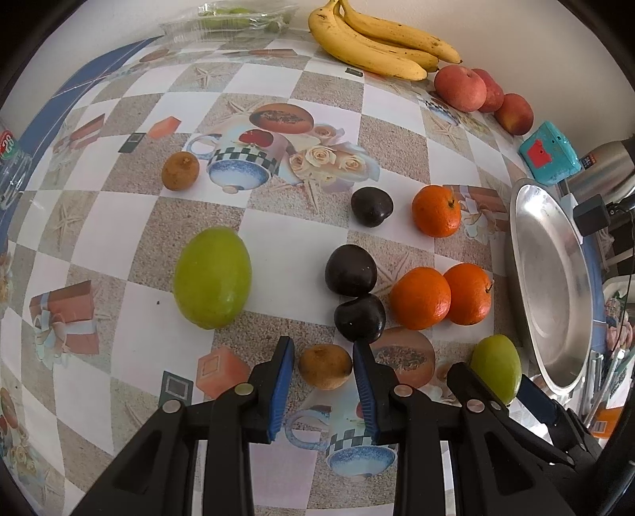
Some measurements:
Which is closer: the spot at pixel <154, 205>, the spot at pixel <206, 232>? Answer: spot at pixel <206, 232>
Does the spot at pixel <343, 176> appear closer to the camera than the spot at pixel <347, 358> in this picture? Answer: No.
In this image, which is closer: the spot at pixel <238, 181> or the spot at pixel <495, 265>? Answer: spot at pixel <238, 181>
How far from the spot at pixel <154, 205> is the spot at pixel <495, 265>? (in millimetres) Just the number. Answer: 272
